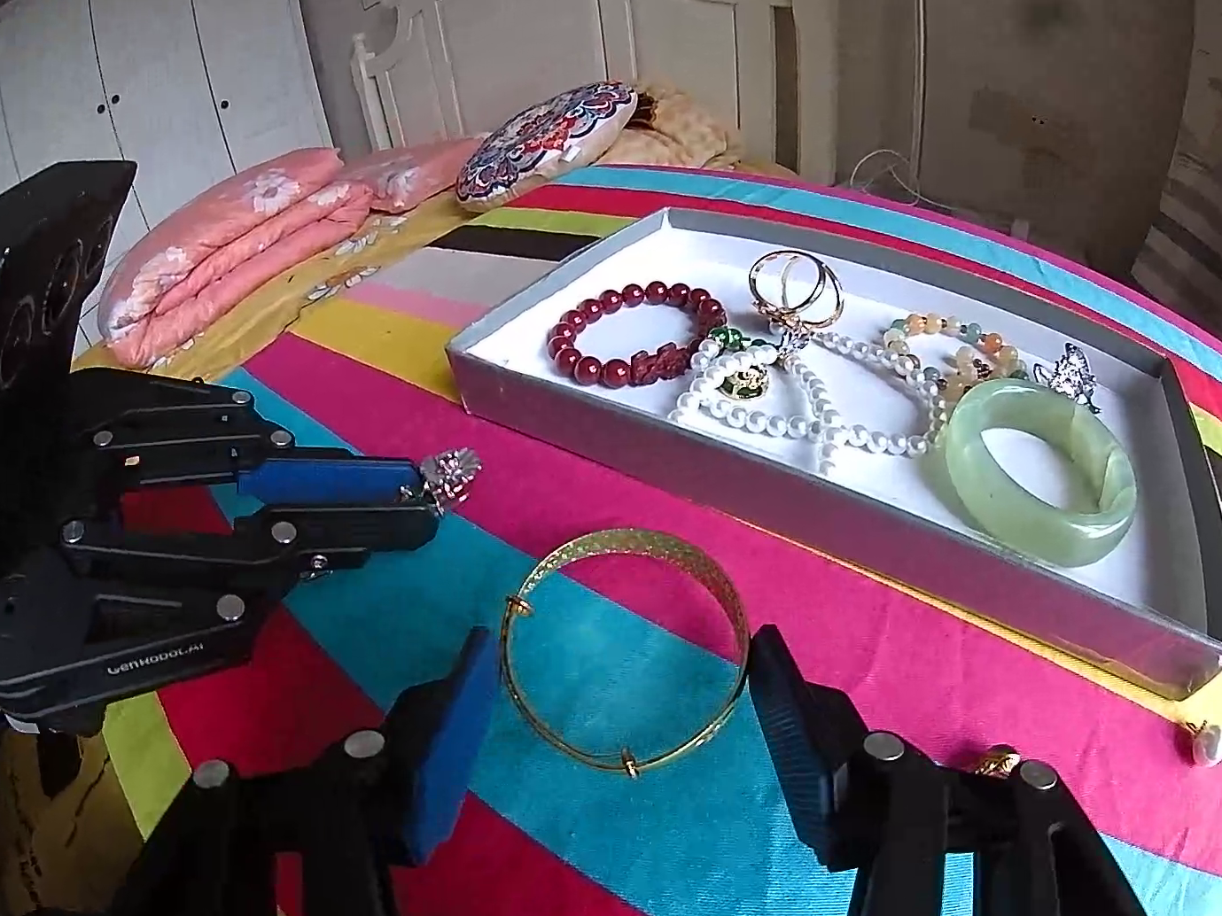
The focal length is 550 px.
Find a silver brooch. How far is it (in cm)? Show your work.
Pixel: (446, 474)
Edges: (424, 488), (481, 469)
Apparent size = sqrt((481 - 424)**2 + (488 - 469)**2) = 60 px
True size ~ 2.0 cm
Distance = focal length * true size / apparent size = 550 * 2.0 / 60 = 18.3 cm
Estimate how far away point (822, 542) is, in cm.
15.2
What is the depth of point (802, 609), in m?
0.14
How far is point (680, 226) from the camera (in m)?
0.28
